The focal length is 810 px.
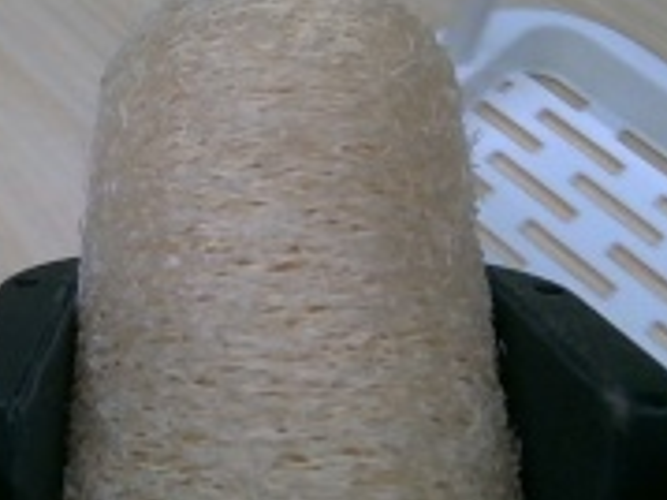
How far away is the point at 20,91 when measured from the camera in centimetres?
18.0

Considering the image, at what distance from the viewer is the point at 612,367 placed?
7.5cm

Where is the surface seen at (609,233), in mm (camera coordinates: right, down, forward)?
(57, -3, 183)

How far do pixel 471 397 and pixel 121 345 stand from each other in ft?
0.106

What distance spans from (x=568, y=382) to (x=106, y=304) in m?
0.043

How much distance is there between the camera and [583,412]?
7.3 cm

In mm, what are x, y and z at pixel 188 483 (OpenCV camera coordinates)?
(-12, 19, 66)

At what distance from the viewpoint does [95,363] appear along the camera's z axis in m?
0.075

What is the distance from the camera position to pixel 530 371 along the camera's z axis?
0.269 ft

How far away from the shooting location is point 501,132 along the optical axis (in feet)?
0.629

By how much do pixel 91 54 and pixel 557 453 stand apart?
15.0 cm

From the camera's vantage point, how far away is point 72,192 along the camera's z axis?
17.0 cm

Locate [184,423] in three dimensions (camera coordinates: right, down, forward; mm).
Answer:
(-13, 15, 68)

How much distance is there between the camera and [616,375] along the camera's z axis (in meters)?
0.074

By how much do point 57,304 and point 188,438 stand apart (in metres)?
0.024

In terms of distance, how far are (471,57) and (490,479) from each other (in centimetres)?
12.4

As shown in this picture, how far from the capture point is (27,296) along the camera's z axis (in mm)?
83

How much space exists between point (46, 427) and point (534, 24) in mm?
153
